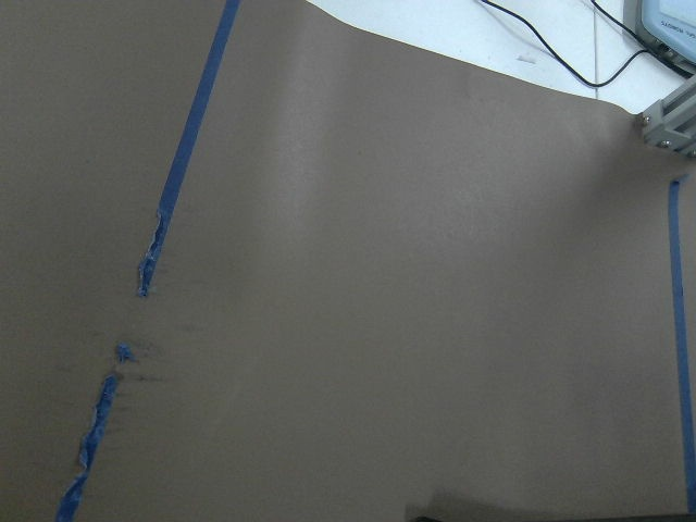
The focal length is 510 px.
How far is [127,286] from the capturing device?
1.028ft

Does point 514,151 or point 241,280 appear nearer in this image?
point 241,280

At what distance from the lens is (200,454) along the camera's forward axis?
0.294 metres

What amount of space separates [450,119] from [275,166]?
0.497 feet

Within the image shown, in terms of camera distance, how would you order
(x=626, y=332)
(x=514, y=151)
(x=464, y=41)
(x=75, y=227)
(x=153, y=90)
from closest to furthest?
(x=75, y=227), (x=153, y=90), (x=626, y=332), (x=514, y=151), (x=464, y=41)

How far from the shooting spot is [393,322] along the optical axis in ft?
1.133

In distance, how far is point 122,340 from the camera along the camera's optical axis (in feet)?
0.994

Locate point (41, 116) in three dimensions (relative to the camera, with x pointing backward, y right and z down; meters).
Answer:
(-0.335, -0.204, -0.098)

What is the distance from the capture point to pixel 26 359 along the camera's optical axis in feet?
0.947

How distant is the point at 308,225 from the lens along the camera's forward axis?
0.353m

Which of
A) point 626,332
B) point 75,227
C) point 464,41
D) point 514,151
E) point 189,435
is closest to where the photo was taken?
point 189,435

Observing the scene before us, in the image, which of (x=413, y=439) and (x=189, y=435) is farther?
(x=413, y=439)

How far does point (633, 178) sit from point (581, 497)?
265 mm

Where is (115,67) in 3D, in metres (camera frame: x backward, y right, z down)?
(-0.358, -0.165, -0.139)

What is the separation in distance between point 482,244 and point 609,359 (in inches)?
4.96

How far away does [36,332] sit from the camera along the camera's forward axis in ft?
0.965

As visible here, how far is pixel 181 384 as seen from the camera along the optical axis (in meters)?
0.303

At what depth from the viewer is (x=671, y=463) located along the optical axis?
14.07 inches

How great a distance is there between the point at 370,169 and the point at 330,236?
64 mm

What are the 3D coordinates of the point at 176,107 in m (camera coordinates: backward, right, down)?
(-0.359, -0.122, -0.111)

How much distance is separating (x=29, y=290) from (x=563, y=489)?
0.359 meters

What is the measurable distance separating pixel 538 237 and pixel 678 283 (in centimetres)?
12.6

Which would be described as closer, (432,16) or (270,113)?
(270,113)
